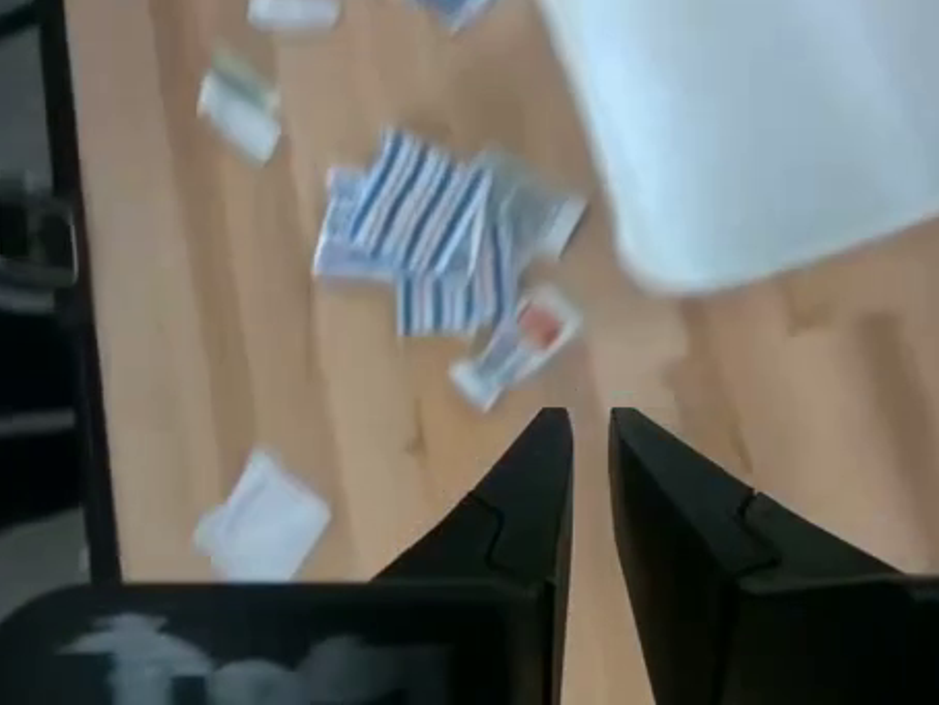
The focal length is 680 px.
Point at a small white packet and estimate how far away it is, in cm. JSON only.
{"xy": [544, 325], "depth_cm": 31.4}
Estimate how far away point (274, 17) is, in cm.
37.6
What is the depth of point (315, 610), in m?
0.034
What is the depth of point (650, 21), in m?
0.319
